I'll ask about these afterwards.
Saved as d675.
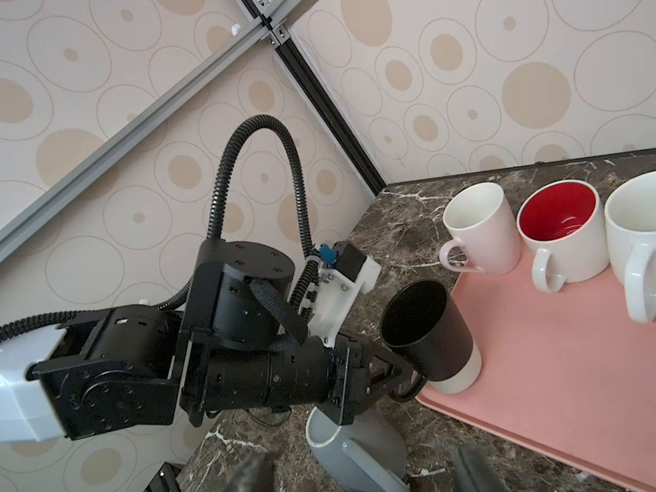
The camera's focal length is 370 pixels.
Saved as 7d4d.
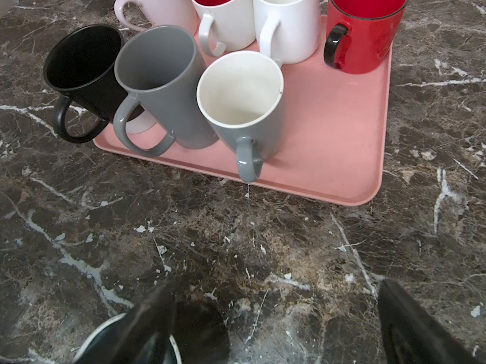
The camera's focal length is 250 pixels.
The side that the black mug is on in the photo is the left.
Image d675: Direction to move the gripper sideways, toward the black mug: right.
